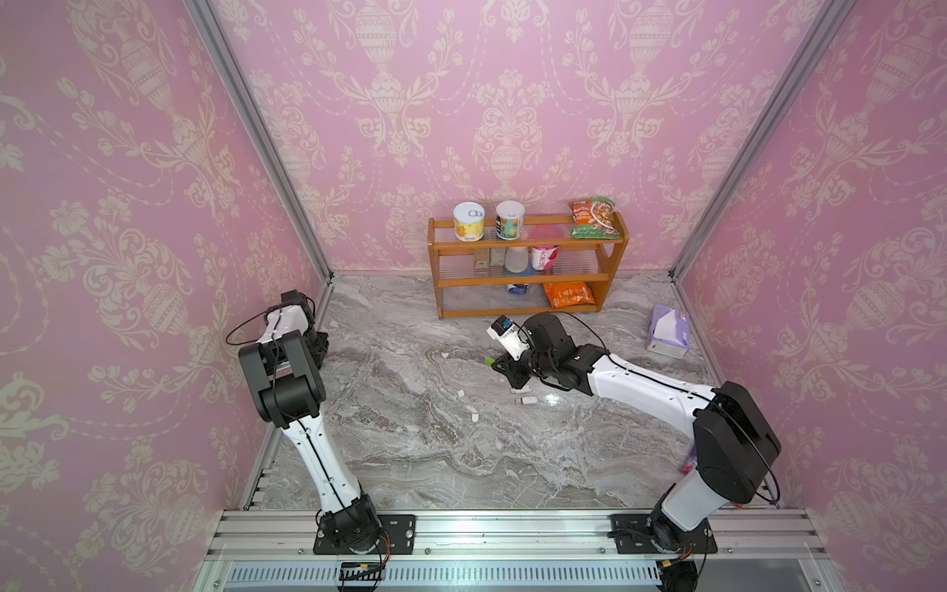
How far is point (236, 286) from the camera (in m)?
0.832
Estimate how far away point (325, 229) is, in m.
1.133
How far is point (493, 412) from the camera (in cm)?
92.6
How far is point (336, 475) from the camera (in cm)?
63.1
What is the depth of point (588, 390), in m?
0.622
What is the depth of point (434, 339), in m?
1.065
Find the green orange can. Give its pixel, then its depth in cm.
(509, 213), 86.2 cm
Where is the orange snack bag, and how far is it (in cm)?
(561, 294), 111.4 cm
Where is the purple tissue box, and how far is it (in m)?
(669, 334), 0.998 m
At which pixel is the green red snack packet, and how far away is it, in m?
(594, 218), 0.889 m
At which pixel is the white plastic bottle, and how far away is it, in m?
(516, 257), 1.007 m
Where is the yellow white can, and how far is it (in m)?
(469, 217), 0.866 m
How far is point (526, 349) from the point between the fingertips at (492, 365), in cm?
11.2
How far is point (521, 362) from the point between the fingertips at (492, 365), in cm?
11.6
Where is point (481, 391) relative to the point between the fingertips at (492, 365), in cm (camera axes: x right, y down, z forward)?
-2.8, 8.5, 10.5
